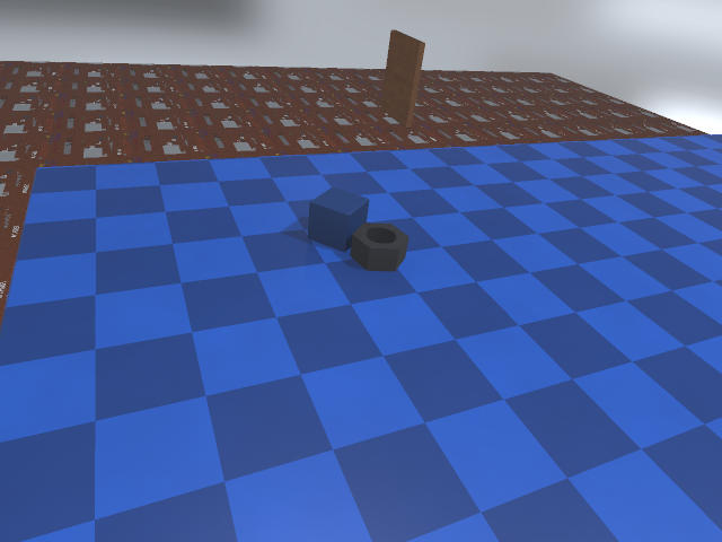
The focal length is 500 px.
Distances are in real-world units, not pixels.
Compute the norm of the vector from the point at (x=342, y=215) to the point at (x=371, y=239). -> About 3.5 cm
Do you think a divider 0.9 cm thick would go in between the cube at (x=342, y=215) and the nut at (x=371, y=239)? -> No
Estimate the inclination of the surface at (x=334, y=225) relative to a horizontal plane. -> About 90 deg
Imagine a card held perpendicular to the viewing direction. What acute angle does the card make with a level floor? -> About 56 deg
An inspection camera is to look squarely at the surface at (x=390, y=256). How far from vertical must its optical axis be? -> About 89 deg
